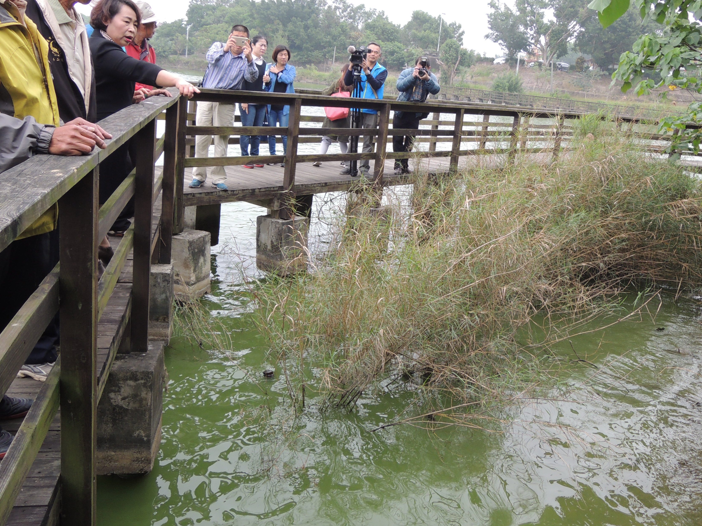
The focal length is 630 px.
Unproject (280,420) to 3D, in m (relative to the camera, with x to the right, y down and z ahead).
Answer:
(-0.37, 0.83, 3.42)

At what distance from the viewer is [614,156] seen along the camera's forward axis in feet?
20.1

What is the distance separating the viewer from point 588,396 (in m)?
3.94

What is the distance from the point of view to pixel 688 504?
3020 millimetres

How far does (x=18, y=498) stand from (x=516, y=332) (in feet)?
10.6

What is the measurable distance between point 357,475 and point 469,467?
56 cm

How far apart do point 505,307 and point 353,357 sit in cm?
99

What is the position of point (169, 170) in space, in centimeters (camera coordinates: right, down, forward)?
(-118, -61, 416)

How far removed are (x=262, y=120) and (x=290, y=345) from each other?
5239 millimetres

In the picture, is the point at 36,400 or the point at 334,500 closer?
the point at 36,400

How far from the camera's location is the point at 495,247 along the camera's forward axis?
387 centimetres

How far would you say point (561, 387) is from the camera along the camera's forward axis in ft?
13.0

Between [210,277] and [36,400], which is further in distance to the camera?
[210,277]

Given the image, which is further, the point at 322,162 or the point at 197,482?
the point at 322,162

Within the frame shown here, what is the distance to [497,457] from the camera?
325cm

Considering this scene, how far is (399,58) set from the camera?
78102 mm

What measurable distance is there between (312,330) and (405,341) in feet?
1.72

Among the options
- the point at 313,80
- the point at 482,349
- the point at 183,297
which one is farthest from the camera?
the point at 313,80

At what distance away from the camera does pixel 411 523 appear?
9.08ft

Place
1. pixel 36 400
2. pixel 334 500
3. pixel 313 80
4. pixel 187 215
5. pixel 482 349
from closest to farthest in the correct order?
pixel 36 400
pixel 334 500
pixel 482 349
pixel 187 215
pixel 313 80

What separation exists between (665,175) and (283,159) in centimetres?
389

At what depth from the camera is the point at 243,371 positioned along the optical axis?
13.1ft

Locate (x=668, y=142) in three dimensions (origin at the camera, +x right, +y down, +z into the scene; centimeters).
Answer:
(425, -161, 822)
